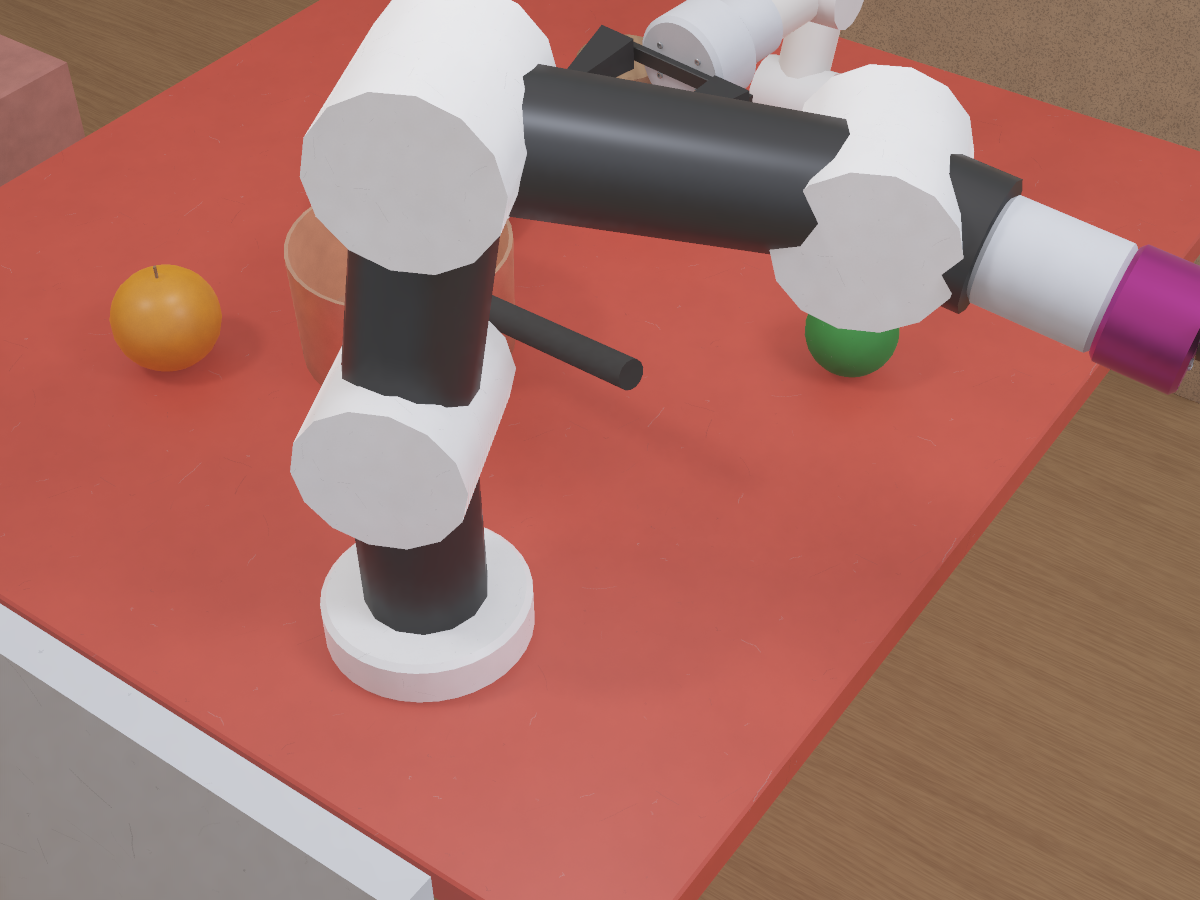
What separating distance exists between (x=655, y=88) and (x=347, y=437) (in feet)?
0.83

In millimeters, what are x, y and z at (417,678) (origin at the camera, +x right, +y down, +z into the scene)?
(-112, 140, 1069)

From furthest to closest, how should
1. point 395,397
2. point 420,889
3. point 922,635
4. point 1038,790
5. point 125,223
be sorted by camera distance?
point 922,635 → point 1038,790 → point 125,223 → point 395,397 → point 420,889

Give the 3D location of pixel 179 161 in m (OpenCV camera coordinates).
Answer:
(-0.375, -0.257, 1.555)

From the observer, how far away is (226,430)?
128.4cm

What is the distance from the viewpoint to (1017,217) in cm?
92.2

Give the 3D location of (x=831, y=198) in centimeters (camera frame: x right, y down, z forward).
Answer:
(12.1, -13.1, 91.2)

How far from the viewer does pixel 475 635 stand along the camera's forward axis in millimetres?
1084

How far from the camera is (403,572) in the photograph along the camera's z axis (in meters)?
1.05

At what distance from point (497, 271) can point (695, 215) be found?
383 mm

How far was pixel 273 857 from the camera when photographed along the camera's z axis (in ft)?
2.34

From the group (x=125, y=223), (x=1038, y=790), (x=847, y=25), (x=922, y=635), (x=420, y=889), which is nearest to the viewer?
(x=420, y=889)

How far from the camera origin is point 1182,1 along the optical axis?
6.899ft

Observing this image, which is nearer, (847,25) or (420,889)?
(420,889)

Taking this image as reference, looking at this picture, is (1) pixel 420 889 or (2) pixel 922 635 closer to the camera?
(1) pixel 420 889

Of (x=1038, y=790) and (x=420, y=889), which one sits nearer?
(x=420, y=889)

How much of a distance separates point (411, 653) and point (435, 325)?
0.808ft

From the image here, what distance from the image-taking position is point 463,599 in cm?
108.0

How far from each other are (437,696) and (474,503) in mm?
129

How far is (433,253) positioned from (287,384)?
0.49 m

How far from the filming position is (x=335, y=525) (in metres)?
1.01

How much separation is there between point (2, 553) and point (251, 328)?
11.04 inches

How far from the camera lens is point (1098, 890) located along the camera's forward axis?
1841mm
